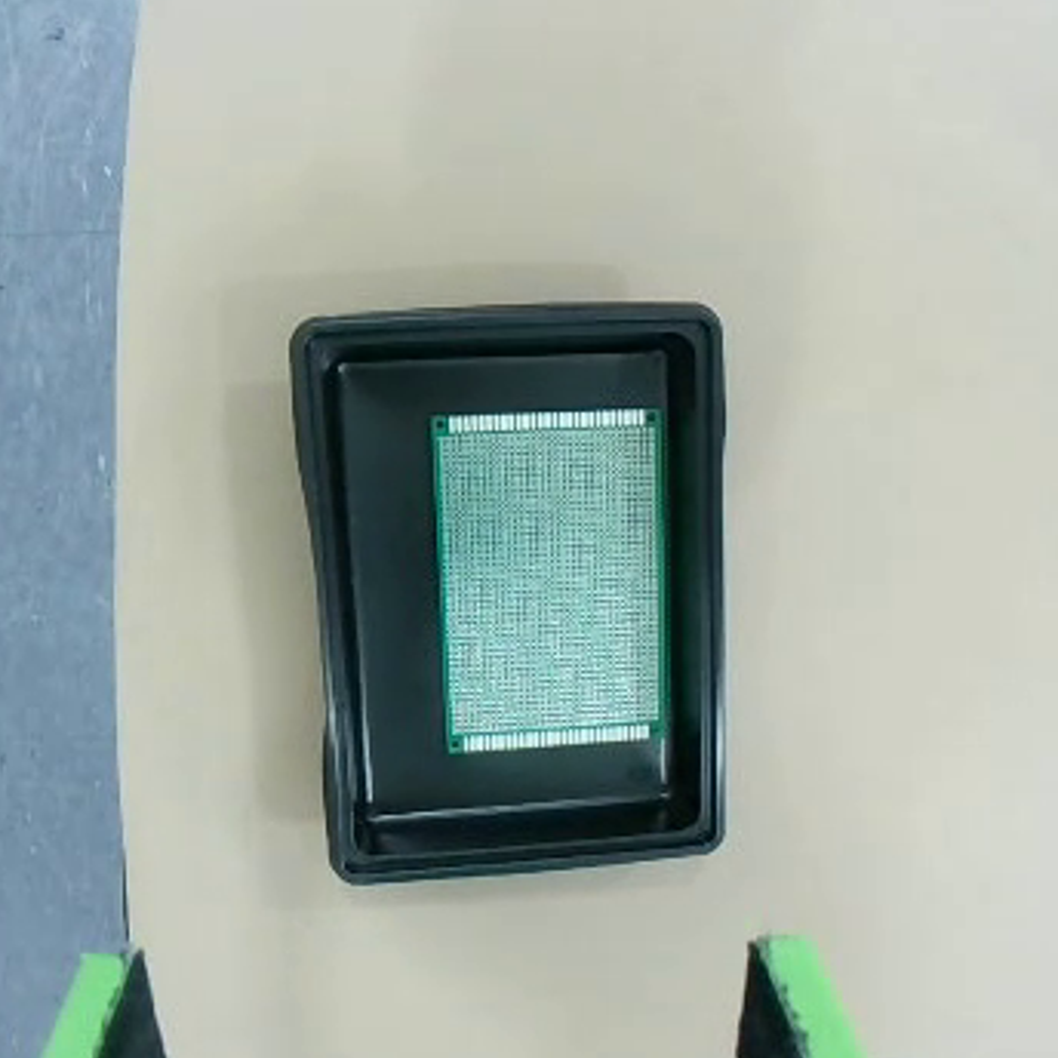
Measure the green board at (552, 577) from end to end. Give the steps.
Actual span ≈ 11.9 cm
Edges: (547, 414), (559, 746)
Apparent span = √((559 - 547)² + (746 - 414)²) = 332 px
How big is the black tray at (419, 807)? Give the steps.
Actual span ≈ 18.9 cm
Edges: (503, 309), (538, 868)
Apparent span = √((538 - 503)² + (868 - 309)²) = 560 px
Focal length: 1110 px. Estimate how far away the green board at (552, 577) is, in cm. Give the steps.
Distance from the camera = focal length × actual span / apparent span = 1110 × 11.9 / 332 = 39.8 cm
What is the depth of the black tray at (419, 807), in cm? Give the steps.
Distance from the camera = focal length × actual span / apparent span = 1110 × 18.9 / 560 = 37.5 cm
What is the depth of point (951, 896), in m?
0.430
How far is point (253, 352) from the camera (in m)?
0.367
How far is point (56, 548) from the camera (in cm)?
123.6
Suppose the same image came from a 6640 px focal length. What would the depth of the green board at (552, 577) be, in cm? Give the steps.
Distance from the camera = focal length × actual span / apparent span = 6640 × 11.9 / 332 = 238.0 cm
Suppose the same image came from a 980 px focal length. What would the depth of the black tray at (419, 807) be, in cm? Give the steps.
Distance from the camera = focal length × actual span / apparent span = 980 × 18.9 / 560 = 33.1 cm
